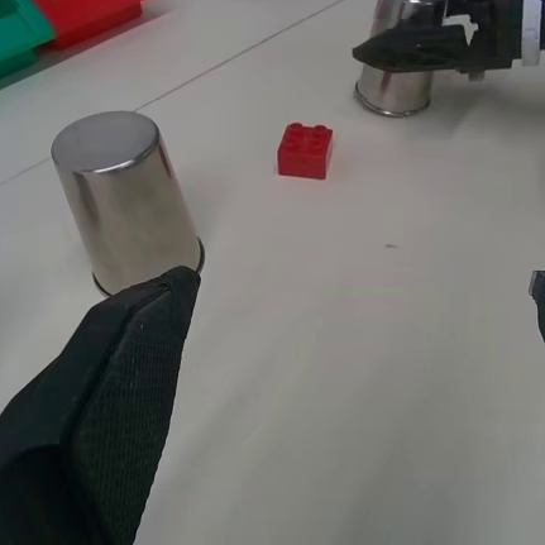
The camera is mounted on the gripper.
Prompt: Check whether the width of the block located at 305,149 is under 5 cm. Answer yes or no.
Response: Yes.

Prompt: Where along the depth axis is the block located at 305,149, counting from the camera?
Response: The depth is 31.2 cm.

